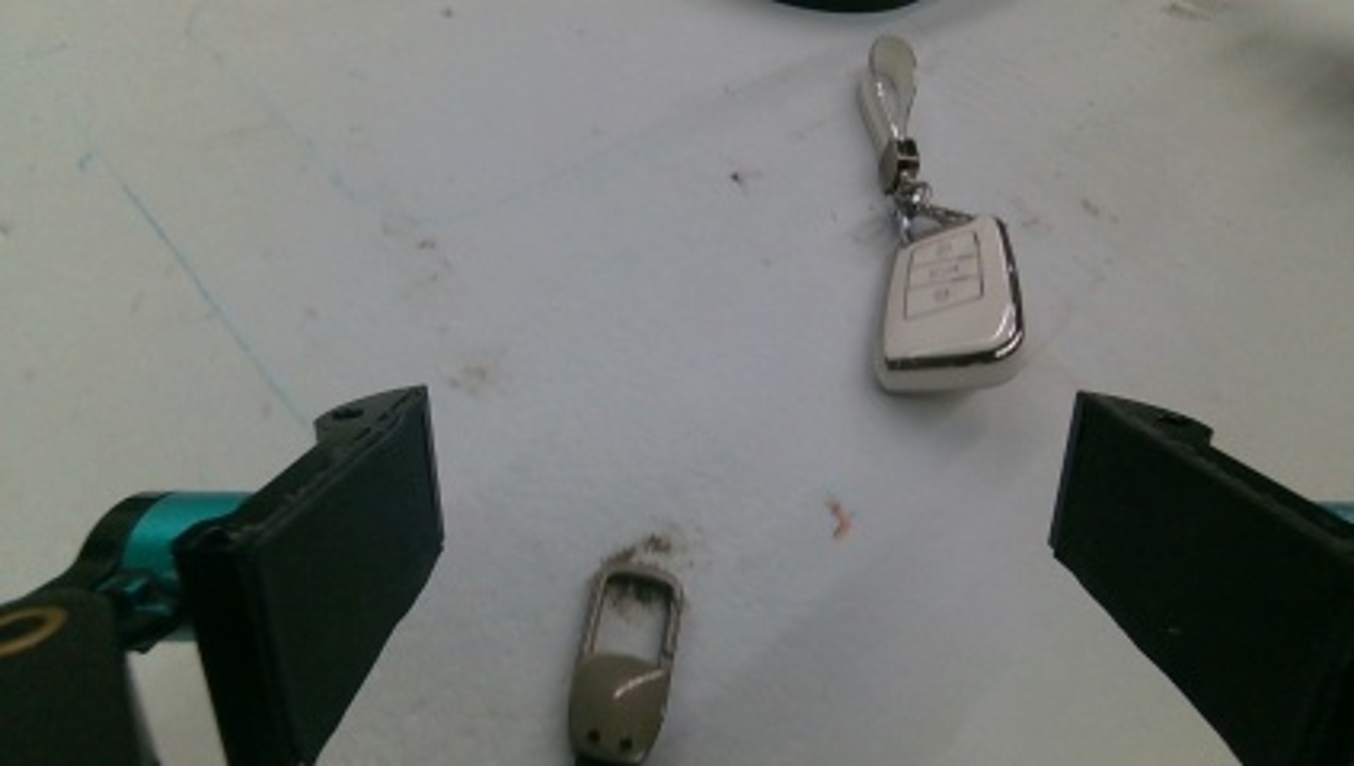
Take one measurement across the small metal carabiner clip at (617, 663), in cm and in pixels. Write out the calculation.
Physical span ~ 2.0 cm
Edges: (579, 658), (667, 671)
Span in the image = sqrt((667 - 579)**2 + (671 - 658)**2) = 89 px
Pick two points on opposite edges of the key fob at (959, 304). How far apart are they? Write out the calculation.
Physical span ~ 3.7 cm
Edges: (886, 304), (1020, 304)
Span in the image = 1020 - 886 = 134 px
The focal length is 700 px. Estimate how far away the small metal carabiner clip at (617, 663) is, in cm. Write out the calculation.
Distance = focal length * physical span / span in the image = 700 * 2.0 / 89 = 15.7 cm
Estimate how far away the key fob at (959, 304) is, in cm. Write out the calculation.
Distance = focal length * physical span / span in the image = 700 * 3.7 / 134 = 19.3 cm
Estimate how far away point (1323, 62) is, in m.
0.386
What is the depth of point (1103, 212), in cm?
27.9
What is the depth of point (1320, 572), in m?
0.061
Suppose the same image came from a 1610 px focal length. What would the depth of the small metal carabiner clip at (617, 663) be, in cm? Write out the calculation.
Distance = focal length * physical span / span in the image = 1610 * 2.0 / 89 = 36.2 cm
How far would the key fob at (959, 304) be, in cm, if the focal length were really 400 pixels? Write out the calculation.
Distance = focal length * physical span / span in the image = 400 * 3.7 / 134 = 11.0 cm
